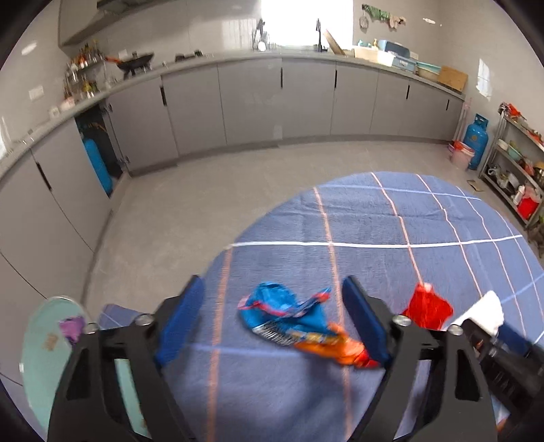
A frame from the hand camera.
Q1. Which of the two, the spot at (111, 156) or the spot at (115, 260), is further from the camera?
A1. The spot at (111, 156)

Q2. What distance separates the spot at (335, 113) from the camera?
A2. 59.1 inches

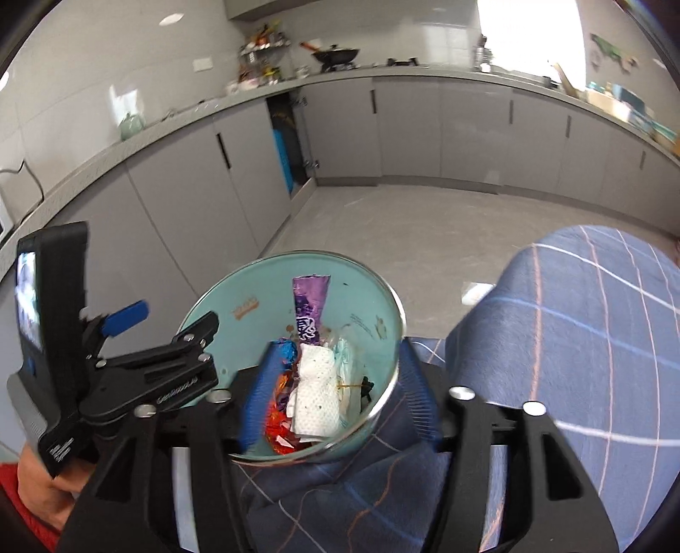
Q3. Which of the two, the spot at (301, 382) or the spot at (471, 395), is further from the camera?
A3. The spot at (301, 382)

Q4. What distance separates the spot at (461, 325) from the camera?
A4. 8.6 inches

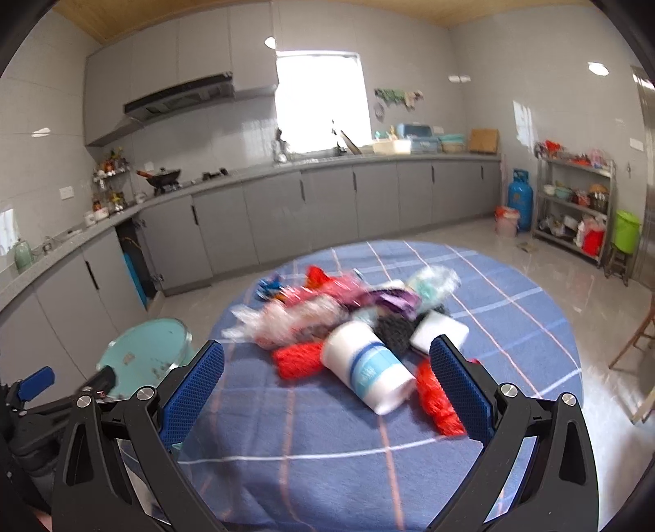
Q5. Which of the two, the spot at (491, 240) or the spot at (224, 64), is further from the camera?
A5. The spot at (491, 240)

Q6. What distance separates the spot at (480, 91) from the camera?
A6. 85.5 inches

